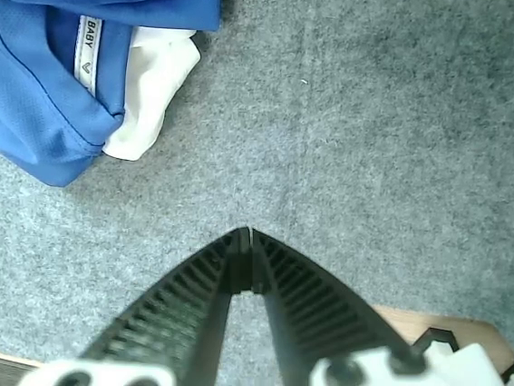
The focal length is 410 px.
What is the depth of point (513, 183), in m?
0.22
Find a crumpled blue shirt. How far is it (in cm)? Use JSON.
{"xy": [49, 86], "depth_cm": 20.5}
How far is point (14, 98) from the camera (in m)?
0.21
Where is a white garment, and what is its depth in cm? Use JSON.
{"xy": [153, 86], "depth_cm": 22.2}
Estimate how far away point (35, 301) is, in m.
0.29
